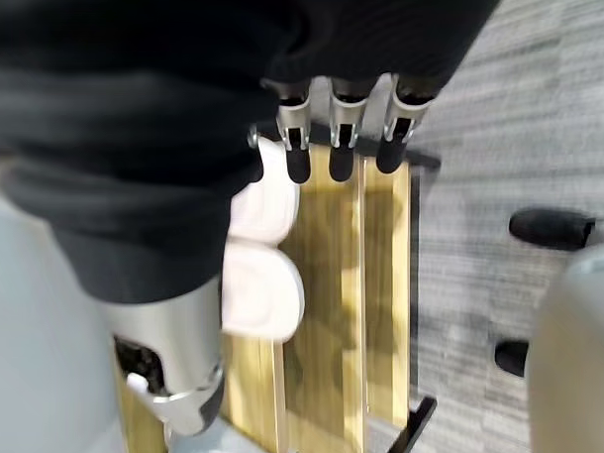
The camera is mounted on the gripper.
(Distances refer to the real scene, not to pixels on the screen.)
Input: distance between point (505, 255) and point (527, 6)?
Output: Approximately 40.7 cm.
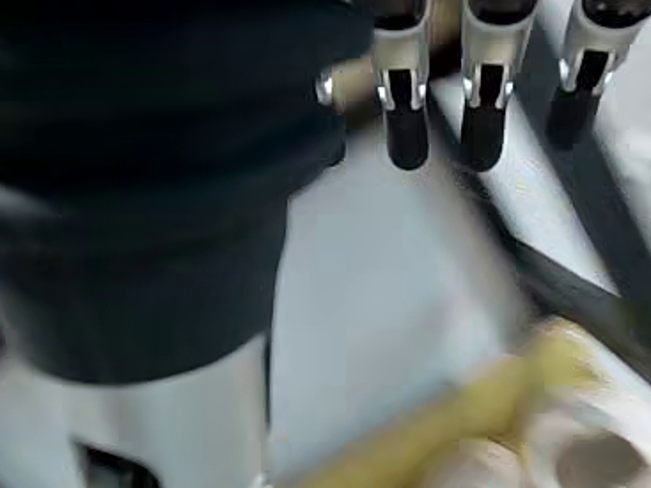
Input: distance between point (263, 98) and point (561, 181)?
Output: Approximately 19.3 cm.
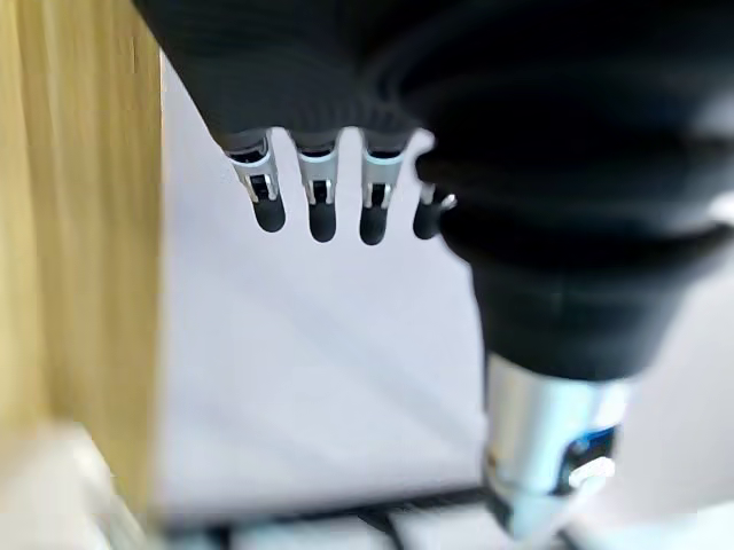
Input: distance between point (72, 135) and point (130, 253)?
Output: Approximately 7.2 cm.
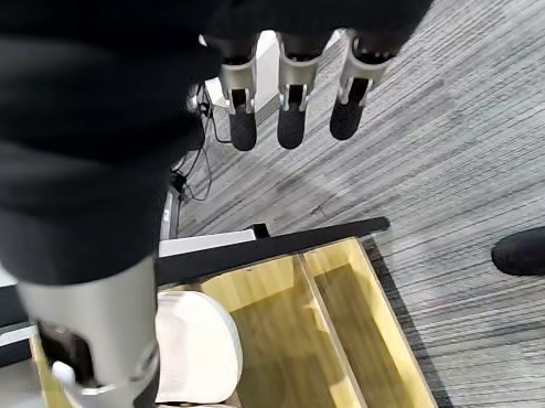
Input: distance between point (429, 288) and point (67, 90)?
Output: Approximately 67.2 cm.
